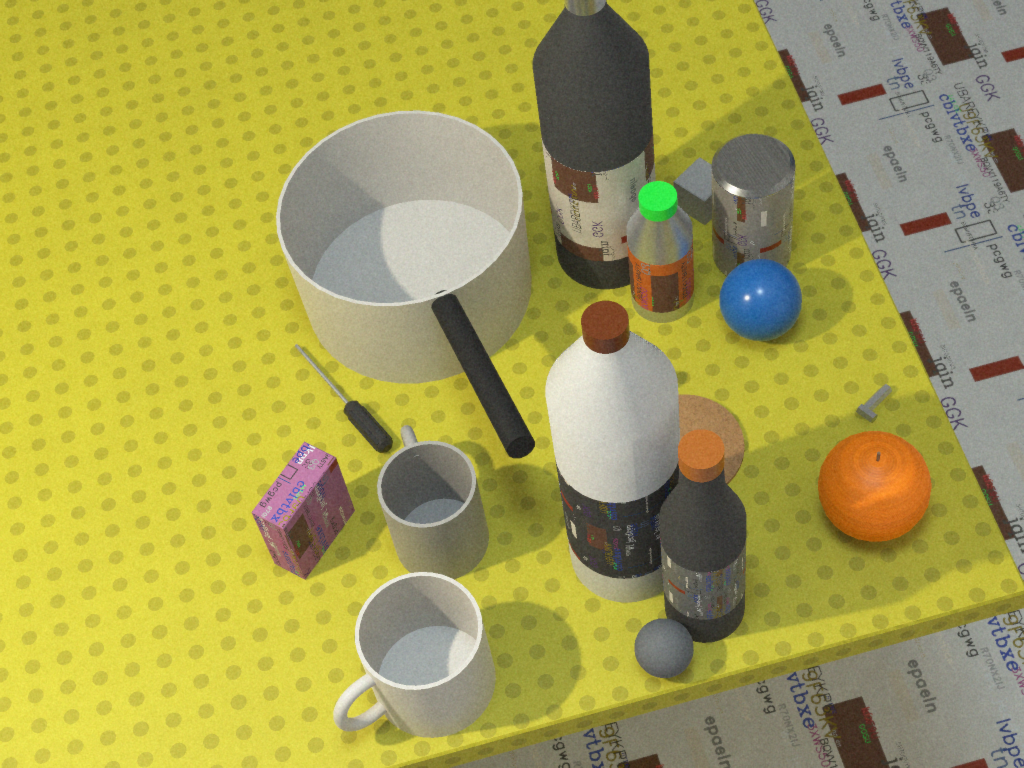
The estimated depth of the mug seen at (421, 650) from the camera is 136 centimetres.
The block seen at (696, 191) sits 153 centimetres from the camera.
Between the spot at (675, 440) and the screwdriver seen at (359, 416), the one lying at greater depth is the screwdriver seen at (359, 416).
In this image, the depth of the ball seen at (664, 648) is roughly 130 centimetres.
In camera coordinates, the spot at (6, 136) has a depth of 169 centimetres.
The spot at (749, 487) sits 141 centimetres from the camera.
The camera depth at the spot at (490, 325) is 147 centimetres.
The front-to-back separation from the spot at (654, 371) back to the spot at (669, 23) is 52 centimetres.
